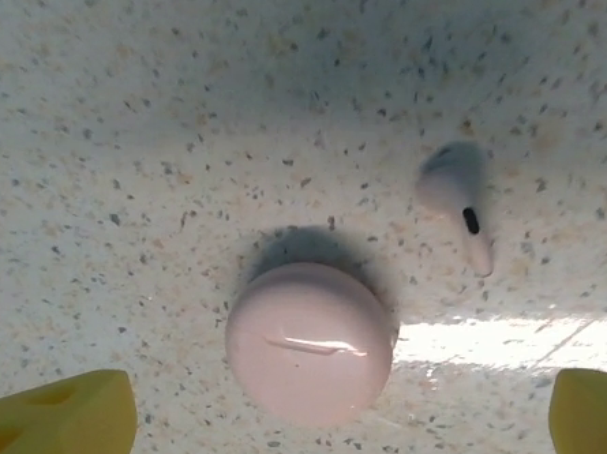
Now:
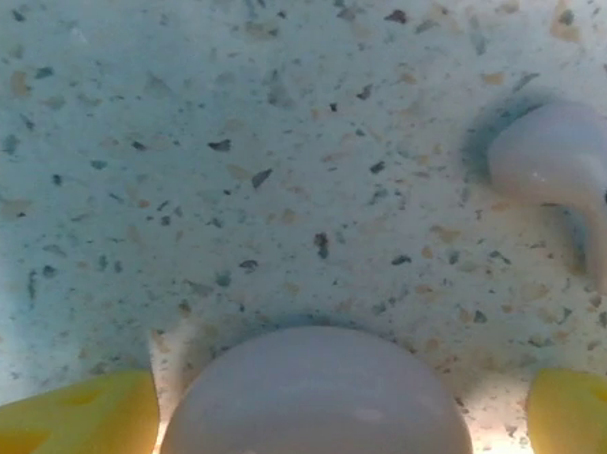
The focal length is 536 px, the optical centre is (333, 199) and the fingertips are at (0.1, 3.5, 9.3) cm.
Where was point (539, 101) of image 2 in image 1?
[450, 163]
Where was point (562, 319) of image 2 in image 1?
[461, 291]
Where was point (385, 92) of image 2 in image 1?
[372, 148]
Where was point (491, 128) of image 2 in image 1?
[425, 174]
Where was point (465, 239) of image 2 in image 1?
[408, 232]
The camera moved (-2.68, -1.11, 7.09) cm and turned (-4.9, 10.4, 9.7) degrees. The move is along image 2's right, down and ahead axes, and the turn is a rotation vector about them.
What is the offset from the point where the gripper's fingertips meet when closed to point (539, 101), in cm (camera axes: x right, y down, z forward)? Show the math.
Same point in image 1: (450, 163)
Lens distortion: small
With the camera's turn undone = (450, 163) rotated by (4.9, -10.4, -9.7) degrees = (341, 107)
Parallax in x = 341 - 539 = -198 px
Pixels from centre = 341 - 333 = 8 px
Depth = (focal length * move right - pixels from centre * move ahead) / parallax = (536 * (-2.68) - 8 * 7.09) / (-198) = (-1436.48 - 56.72) / (-198) = -1493.2 / (-198) = 7.5 cm
Right of the camera = (x - centre x) * depth / focal length = (539 - 333) * 7.5 / 536 = 2.9 cm
Down from the camera = (y - centre y) * depth / focal length = (101 - 199) * 7.5 / 536 = -1.4 cm
Offset = (right, down, depth) - fingertips = (2.9, -1.4, 7.5) - (0.1, 3.5, 9.3) = (2.8, -4.9, -1.8) cm
Between the fingers? no
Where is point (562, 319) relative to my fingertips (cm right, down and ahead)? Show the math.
Same point in image 1: (461, 291)
Lens distortion: small
With the camera's turn undone = (461, 291) rotated by (4.9, -10.4, -9.7) degrees = (370, 229)
Parallax in x = 370 - 562 = -192 px
Pixels from centre = 370 - 333 = 37 px
Depth = (focal length * move right - pixels from centre * move ahead) / parallax = (536 * (-2.68) - 37 * 7.09) / (-192) = (-1436.48 - 262.33) / (-192) = -1698.81 / (-192) = 8.8 cm
Right of the camera = (x - centre x) * depth / focal length = (562 - 333) * 8.8 / 536 = 3.8 cm
Down from the camera = (y - centre y) * depth / focal length = (319 - 199) * 8.8 / 536 = 2.0 cm
Offset = (right, down, depth) - fingertips = (3.8, 2.0, 8.8) - (0.1, 3.5, 9.3) = (3.7, -1.5, -0.5) cm
Between the fingers? maybe
